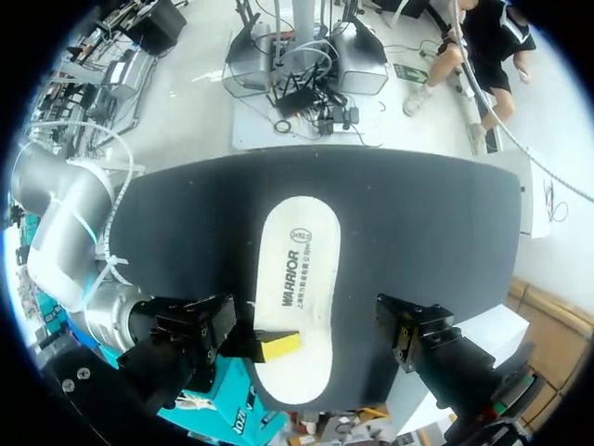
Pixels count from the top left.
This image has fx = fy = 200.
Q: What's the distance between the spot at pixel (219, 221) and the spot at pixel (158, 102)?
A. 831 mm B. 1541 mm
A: B
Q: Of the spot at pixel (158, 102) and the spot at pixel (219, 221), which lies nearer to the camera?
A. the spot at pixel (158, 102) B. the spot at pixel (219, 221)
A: B
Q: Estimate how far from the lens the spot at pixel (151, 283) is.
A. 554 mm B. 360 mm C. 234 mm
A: B
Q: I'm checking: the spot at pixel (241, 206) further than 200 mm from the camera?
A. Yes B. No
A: A
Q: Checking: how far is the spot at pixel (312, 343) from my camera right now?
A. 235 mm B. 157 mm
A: B
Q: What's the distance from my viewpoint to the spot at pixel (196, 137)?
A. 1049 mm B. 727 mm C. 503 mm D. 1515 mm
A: A
